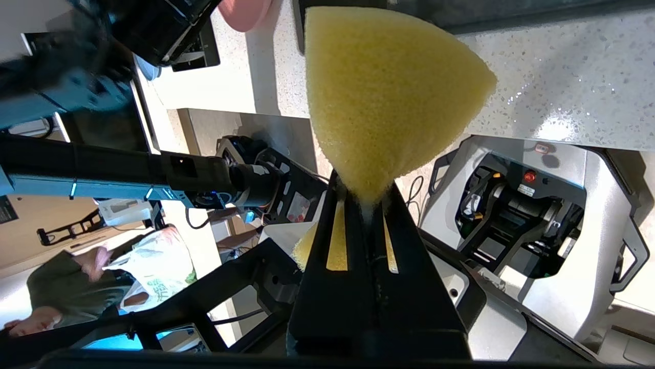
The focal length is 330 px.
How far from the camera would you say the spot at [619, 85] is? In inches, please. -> 9.8 inches, roughly.
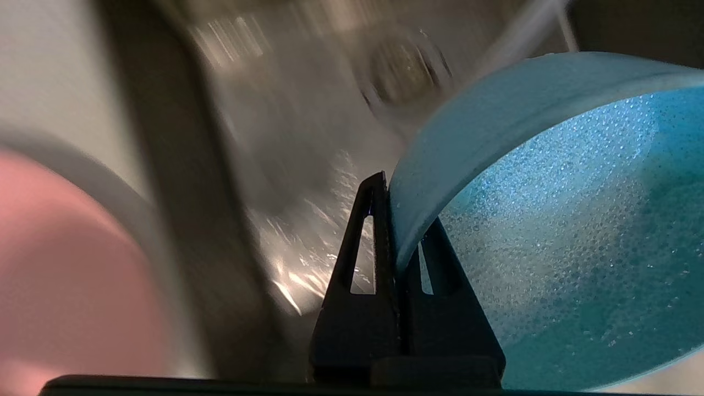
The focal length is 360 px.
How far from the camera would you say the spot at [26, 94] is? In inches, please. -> 8.0 inches, roughly.
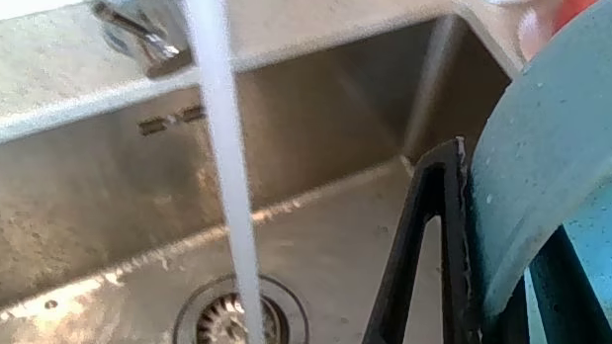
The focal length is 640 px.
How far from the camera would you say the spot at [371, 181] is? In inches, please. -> 26.6 inches, roughly.
